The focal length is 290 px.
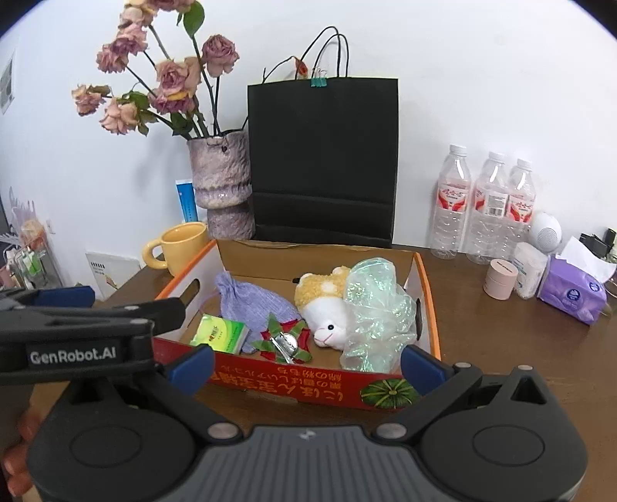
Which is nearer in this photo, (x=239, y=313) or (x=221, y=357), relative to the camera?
(x=221, y=357)

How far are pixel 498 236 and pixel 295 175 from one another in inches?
15.94

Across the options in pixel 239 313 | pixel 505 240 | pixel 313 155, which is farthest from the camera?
pixel 505 240

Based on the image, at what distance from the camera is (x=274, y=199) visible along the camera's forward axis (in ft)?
1.633

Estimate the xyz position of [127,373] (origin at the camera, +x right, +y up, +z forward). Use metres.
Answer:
(-0.064, -0.033, 0.082)

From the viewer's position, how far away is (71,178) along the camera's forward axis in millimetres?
818

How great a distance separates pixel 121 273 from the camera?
0.990 metres

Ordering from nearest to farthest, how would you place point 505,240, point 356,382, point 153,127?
1. point 356,382
2. point 505,240
3. point 153,127

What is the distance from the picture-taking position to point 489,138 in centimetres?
41.8

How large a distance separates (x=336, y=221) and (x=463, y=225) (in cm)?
26.0

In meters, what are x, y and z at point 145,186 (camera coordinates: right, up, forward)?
(-0.490, 0.277, 0.729)

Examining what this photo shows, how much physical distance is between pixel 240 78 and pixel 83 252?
3.613ft

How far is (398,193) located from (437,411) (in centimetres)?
54.6

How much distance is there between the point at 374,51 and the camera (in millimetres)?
399

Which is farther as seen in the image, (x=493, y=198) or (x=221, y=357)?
(x=493, y=198)

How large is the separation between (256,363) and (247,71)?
0.567 m

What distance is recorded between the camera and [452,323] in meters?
0.380

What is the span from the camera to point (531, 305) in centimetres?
39.4

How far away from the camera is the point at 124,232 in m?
0.863

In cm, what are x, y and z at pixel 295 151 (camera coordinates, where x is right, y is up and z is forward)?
(-2.1, 20.8, 43.9)

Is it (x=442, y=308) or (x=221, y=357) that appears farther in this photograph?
(x=442, y=308)

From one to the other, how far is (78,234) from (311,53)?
1.214m

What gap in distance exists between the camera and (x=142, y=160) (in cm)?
68.2
